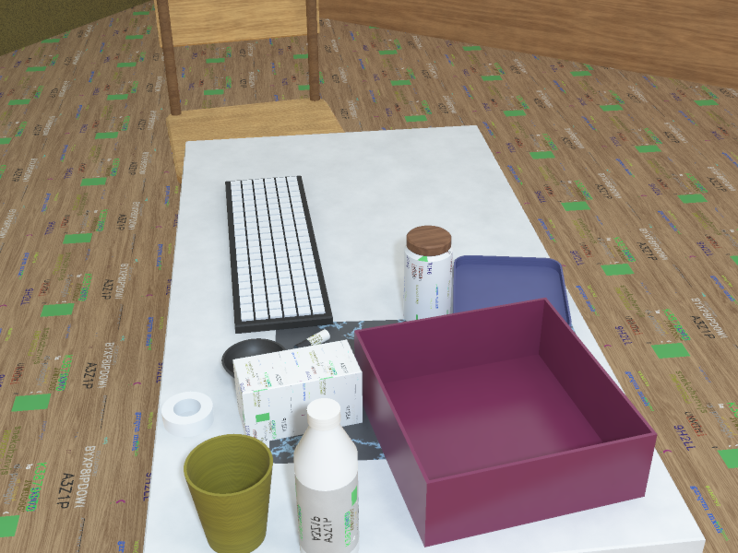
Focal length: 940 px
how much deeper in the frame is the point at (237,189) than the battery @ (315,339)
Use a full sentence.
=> Relative to the battery @ (315,339), the point at (237,189) is further back by 13.9 inches.
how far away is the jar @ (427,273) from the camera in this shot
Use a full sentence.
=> The scene depth at the jar @ (427,273) is 47.2 inches.
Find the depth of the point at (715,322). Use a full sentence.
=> By my estimate, the point at (715,322) is 97.9 inches from the camera.
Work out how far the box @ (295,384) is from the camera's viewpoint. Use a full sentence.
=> Looking through the camera, the box @ (295,384) is about 40.8 inches away.
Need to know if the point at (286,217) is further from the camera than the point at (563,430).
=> Yes.
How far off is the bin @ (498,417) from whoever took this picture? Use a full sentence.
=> Measured from the camera, the bin @ (498,417) is 43.2 inches away.
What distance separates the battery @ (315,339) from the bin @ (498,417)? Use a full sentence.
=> The real-world distance between the battery @ (315,339) and the bin @ (498,417) is approximately 10.3 inches.
